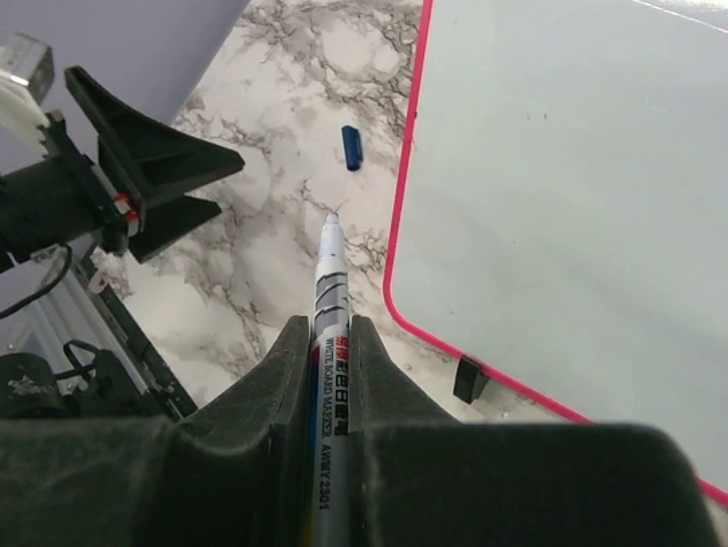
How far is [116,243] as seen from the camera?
36.8 centimetres

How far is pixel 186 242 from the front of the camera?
0.545 meters

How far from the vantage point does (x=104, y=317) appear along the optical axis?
0.594 meters

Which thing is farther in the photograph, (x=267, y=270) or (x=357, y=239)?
(x=267, y=270)

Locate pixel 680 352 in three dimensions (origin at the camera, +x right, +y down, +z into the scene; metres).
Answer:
(0.142, 0.036, 0.238)

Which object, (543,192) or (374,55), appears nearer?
(543,192)

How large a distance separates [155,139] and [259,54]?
10.69 inches

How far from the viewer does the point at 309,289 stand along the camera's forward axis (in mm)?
439

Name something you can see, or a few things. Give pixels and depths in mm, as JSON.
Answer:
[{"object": "marker", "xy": [332, 286], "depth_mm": 146}]

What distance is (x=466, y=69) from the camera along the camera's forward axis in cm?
27.9

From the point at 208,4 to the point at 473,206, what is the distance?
515 millimetres

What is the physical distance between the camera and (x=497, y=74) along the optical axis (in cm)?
26.8

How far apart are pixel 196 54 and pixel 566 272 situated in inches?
22.53

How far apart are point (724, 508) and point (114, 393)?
1.613ft

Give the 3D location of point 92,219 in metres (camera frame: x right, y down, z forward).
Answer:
(-0.185, -0.037, 0.353)

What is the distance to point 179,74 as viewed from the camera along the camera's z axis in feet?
2.145

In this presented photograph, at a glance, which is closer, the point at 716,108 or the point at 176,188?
the point at 716,108

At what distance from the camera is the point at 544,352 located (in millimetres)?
284
